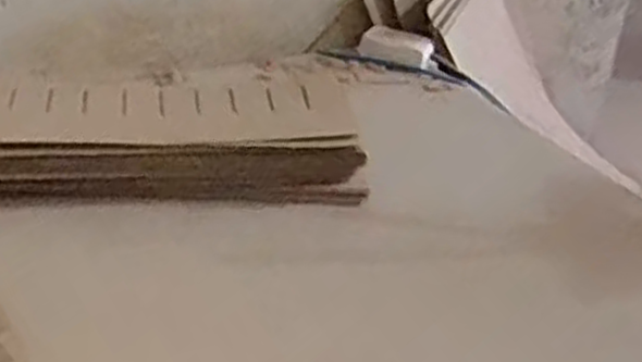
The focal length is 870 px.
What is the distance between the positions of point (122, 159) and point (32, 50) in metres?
0.251

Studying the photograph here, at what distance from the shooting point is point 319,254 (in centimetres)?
82.0

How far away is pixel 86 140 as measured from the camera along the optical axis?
77.7 cm

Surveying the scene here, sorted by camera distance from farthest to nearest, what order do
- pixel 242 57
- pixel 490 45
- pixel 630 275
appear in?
pixel 490 45 → pixel 242 57 → pixel 630 275

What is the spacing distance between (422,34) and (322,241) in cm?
39.7

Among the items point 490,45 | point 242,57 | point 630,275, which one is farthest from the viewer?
point 490,45

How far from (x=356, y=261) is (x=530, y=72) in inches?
23.51

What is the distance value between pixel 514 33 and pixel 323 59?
0.330m

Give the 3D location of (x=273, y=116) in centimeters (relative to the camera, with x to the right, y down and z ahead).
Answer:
(-4.6, -6.2, 83.5)

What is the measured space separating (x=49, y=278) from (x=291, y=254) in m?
0.221

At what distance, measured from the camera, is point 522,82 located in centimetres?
131.0

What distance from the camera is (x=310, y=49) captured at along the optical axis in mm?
1095

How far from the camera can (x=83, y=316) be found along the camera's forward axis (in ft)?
2.561

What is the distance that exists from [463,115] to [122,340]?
1.475 feet

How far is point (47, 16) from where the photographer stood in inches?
36.97

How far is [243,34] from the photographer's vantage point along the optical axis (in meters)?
1.046

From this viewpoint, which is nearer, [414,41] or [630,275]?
[630,275]

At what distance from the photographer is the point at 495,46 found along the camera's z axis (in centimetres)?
128.8

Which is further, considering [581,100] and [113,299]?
[581,100]

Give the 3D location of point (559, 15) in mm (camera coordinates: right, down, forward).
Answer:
(358, -248, 1320)

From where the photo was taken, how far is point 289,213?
2.667 ft

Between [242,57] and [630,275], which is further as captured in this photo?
[242,57]

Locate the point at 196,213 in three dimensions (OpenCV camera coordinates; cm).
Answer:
(-11.4, 3.0, 79.0)
